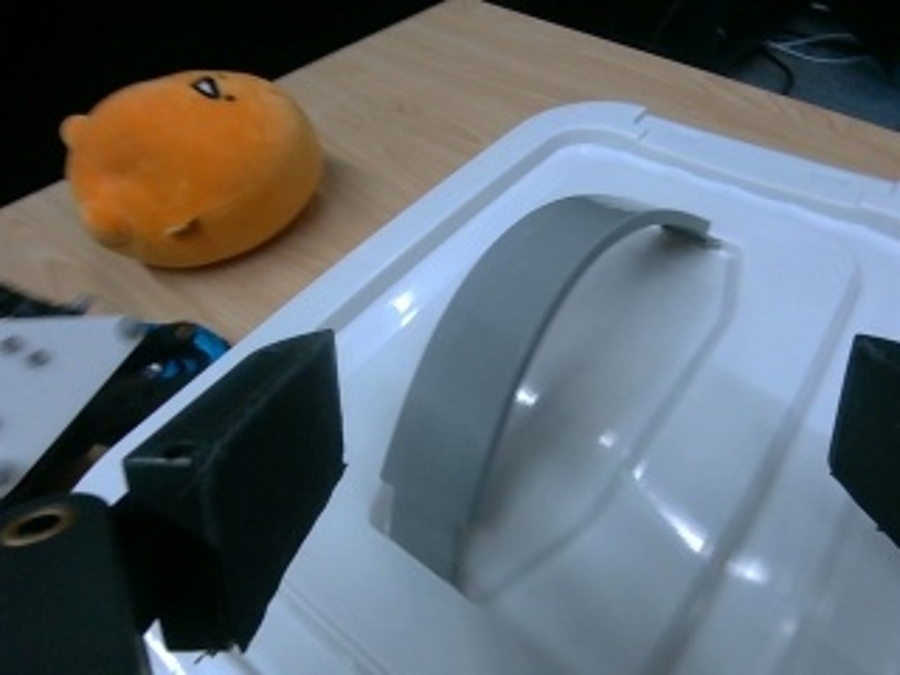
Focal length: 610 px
Turn the picture upside down. Is the handle at 479,355 now to the right or left of the plush at 192,170?
left
A tight bounding box around the plush at 192,170 must grow to also include the handle at 479,355. Which side edge has to be pushed outward, the right or left one?
right
If objects were handed over in order from the top of the image to the bottom, which of the plush at 192,170 or the handle at 479,355 would be handed over first?
the plush
